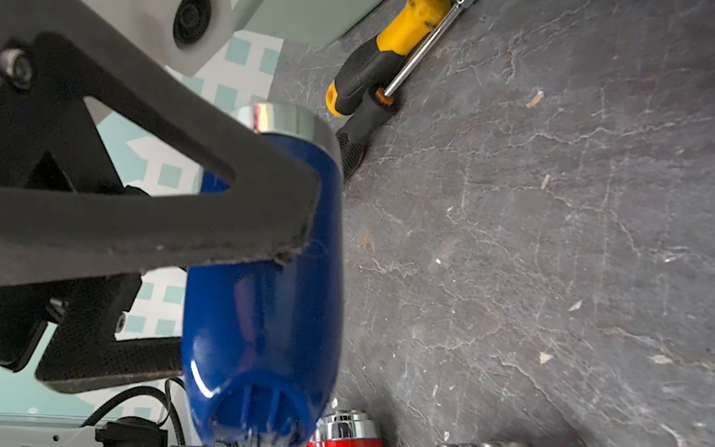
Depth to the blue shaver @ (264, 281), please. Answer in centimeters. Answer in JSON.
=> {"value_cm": 9}
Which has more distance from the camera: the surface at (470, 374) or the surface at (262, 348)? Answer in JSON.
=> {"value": "surface at (470, 374)"}
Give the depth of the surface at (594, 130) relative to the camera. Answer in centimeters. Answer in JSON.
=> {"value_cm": 23}
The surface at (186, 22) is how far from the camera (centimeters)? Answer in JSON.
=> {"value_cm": 16}
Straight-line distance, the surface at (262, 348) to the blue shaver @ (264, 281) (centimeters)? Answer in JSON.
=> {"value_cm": 1}
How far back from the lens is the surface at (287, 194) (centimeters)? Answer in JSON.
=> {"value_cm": 9}
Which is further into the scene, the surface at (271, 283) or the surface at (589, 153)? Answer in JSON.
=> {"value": "surface at (589, 153)"}
